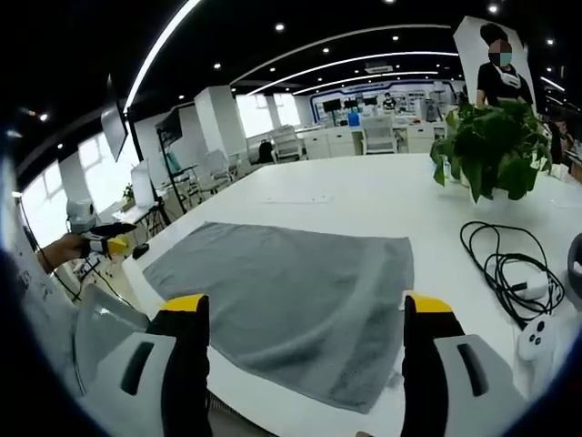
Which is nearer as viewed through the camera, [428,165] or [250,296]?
[250,296]

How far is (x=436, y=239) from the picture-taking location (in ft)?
1.115

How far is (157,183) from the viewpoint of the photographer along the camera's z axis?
3758 millimetres

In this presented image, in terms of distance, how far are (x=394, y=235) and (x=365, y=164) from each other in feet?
1.974

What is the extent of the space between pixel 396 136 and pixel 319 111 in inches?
173.36

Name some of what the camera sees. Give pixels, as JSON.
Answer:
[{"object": "cable", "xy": [500, 265]}]

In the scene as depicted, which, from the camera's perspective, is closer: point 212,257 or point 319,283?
point 319,283

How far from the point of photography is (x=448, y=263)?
27.5 cm

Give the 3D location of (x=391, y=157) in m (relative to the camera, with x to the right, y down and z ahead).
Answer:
(0.496, -0.304, 0.929)

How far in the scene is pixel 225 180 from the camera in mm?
3265

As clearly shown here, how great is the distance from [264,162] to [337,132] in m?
1.271

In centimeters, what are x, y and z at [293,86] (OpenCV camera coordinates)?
(-22.2, -435.8, 557.0)

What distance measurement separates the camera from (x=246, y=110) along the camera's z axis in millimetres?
5193

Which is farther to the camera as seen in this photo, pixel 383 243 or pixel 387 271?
pixel 383 243

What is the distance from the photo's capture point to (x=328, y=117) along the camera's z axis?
5517 millimetres

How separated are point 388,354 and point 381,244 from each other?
0.241m

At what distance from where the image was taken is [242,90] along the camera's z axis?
4.839 m

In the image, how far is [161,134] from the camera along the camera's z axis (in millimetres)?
1674
